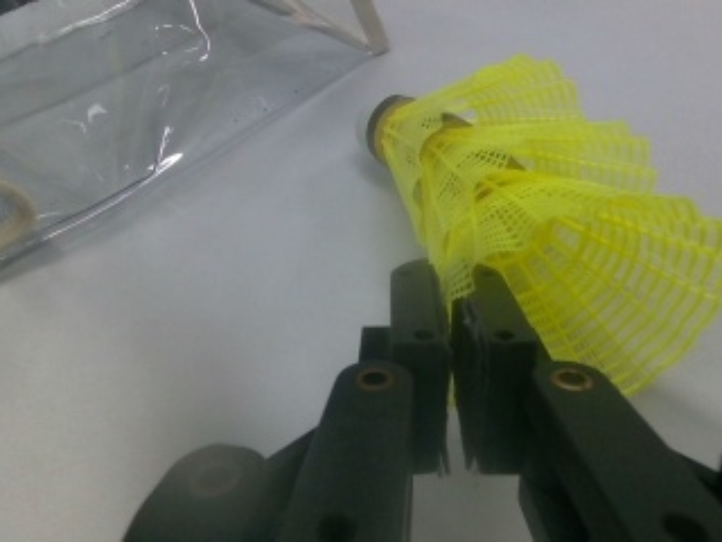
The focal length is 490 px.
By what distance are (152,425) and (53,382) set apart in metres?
0.041

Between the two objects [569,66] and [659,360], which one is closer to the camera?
[659,360]

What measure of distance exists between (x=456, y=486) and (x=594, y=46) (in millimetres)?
214

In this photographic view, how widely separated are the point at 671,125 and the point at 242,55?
8.56 inches

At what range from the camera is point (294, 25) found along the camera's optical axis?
0.287m

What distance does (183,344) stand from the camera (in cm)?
16.0

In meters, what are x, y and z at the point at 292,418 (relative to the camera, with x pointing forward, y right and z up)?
(0.137, -0.019, -0.041)

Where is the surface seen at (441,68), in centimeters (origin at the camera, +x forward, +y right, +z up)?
(23.7, 4.0, 9.9)

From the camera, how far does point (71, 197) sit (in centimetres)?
21.9

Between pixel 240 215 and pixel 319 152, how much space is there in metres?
0.044

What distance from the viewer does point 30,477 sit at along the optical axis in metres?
0.141

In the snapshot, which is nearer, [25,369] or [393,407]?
[393,407]

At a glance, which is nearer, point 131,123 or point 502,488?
point 502,488

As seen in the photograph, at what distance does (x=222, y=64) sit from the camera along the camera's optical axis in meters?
0.273

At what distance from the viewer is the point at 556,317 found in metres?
0.126

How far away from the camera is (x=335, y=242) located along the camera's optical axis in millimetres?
176

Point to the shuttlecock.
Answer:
(553, 226)

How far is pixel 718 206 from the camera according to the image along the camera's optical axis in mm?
156
